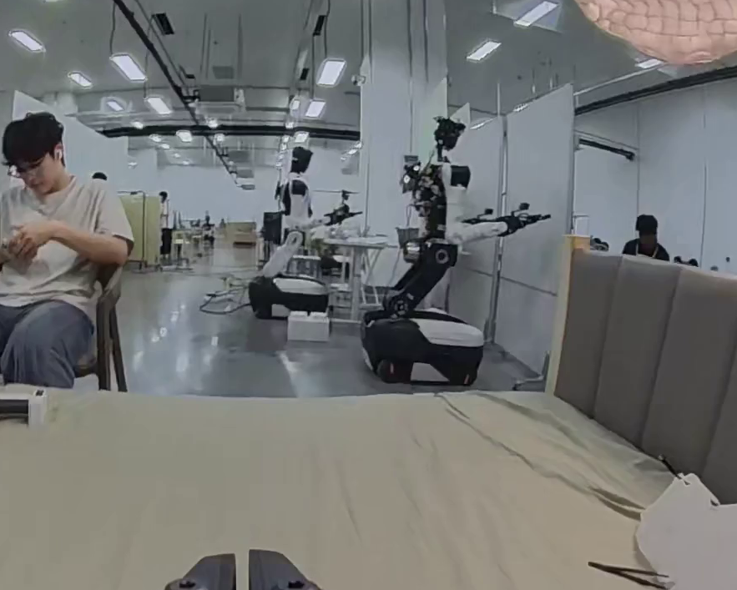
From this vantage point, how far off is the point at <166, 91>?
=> approx. 701.5 cm
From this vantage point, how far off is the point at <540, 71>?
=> approx. 734.3 cm
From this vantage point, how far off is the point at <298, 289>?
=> approx. 400.0 cm
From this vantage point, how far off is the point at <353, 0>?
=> approx. 599.5 cm
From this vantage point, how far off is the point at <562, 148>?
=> approx. 262.4 cm
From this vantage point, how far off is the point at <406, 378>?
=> approx. 264.7 cm
